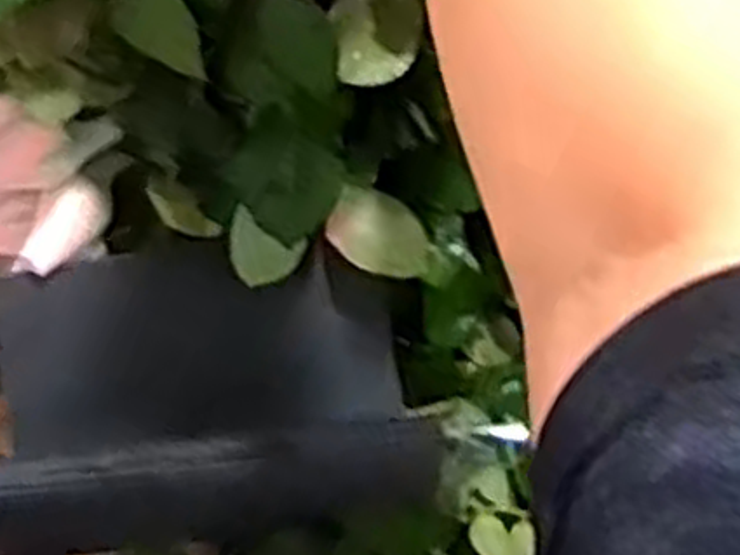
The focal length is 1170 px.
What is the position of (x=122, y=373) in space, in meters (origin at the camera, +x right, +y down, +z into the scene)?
(-0.134, 0.052, 0.626)

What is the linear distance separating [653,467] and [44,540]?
42.1 centimetres

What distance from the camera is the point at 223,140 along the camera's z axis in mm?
576

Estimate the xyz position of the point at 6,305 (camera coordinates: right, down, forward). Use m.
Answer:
(-0.197, 0.016, 0.617)

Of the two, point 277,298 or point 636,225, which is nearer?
point 636,225

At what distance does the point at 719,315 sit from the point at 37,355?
0.465 meters

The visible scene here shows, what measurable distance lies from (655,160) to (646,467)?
0.062 m

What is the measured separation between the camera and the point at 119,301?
0.625 m

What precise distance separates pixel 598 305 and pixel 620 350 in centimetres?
1.9

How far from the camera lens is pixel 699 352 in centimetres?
22.8

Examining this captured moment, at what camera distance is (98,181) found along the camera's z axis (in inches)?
23.62

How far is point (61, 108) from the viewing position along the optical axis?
20.85 inches

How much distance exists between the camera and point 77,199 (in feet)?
1.933

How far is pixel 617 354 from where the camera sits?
0.240 m

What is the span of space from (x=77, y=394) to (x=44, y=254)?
83 millimetres

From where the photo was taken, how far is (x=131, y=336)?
62.6cm

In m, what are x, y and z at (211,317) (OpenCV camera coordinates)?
(-0.086, 0.021, 0.627)

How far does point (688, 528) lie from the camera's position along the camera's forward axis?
211mm
